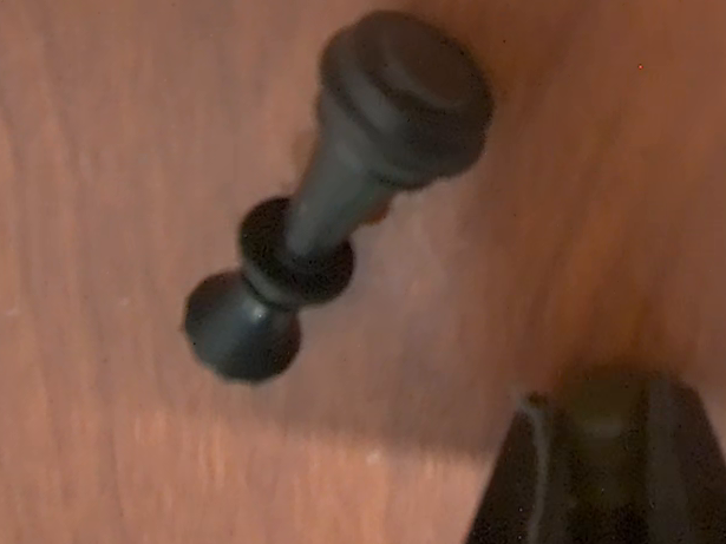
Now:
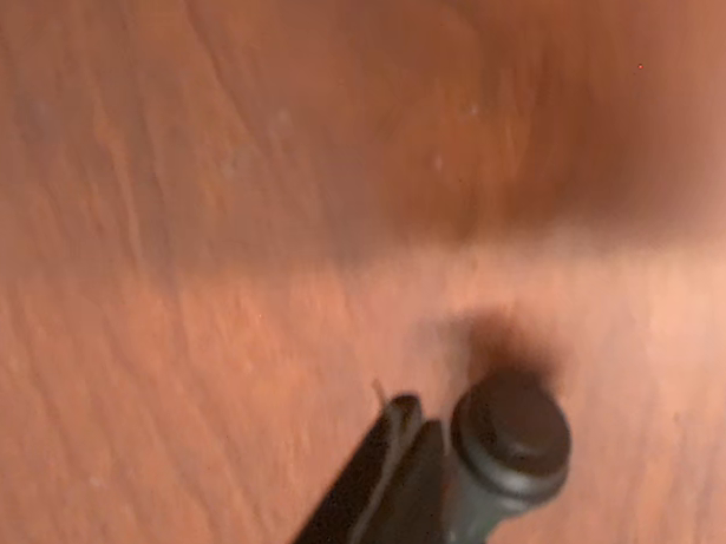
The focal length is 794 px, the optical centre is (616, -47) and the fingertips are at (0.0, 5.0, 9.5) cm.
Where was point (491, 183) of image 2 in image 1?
out of view
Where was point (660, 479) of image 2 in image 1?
[605, 236]
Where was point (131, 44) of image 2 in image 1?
out of view
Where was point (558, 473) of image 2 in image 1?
[468, 153]
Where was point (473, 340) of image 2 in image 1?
out of view
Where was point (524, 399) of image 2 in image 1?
[436, 48]
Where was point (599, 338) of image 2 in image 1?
[559, 6]
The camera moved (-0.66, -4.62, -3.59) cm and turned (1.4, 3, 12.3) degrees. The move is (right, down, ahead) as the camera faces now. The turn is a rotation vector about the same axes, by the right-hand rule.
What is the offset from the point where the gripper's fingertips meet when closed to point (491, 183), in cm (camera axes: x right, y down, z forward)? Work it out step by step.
Same point in image 1: out of view, so can't triangulate
Depth by eye ~ 11.6 cm
Right of the camera ~ -1.8 cm
Down from the camera ~ 3.1 cm
From the fingertips = (right, down, depth) - fingertips = (-1.8, 3.1, 11.6) - (0.0, 5.0, 9.5) = (-1.8, -1.9, 2.1) cm
Between the fingers? no
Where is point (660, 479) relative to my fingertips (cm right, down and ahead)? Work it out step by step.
Same point in image 1: (605, 236)
Lens distortion: small, but non-square pixels can throw off triangulation
Depth by eye ~ 12.8 cm
Right of the camera ~ 0.7 cm
Down from the camera ~ 8.0 cm
From the fingertips = (right, down, depth) - fingertips = (0.7, 8.0, 12.8) - (0.0, 5.0, 9.5) = (0.7, 3.0, 3.3) cm
Between the fingers? no
